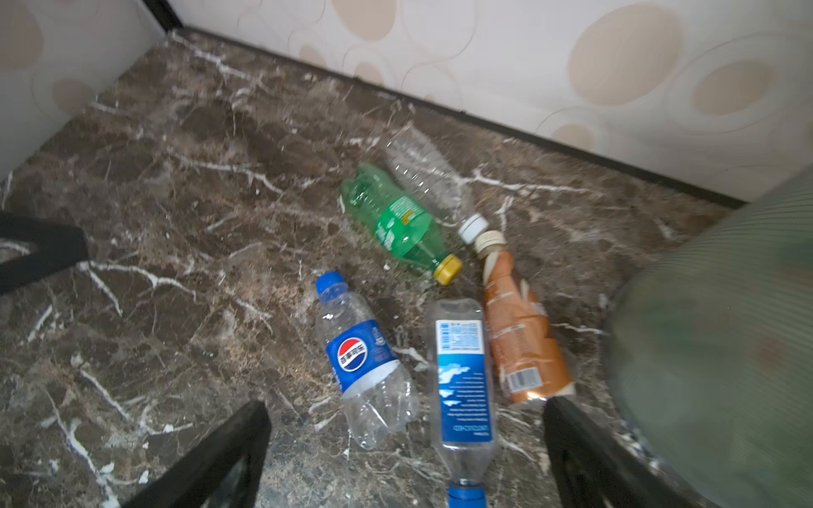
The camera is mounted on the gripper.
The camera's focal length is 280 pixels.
Judging by the image, how wide do you think the green bottle @ (396, 219) is, in m? Just the number. 0.056
How much does the green bottle @ (396, 219) measure along its longest side, in m? Just the number. 0.148
From where this photo was taken, how far away is the blue-capped bottle @ (379, 392), in m? Just the number. 0.237
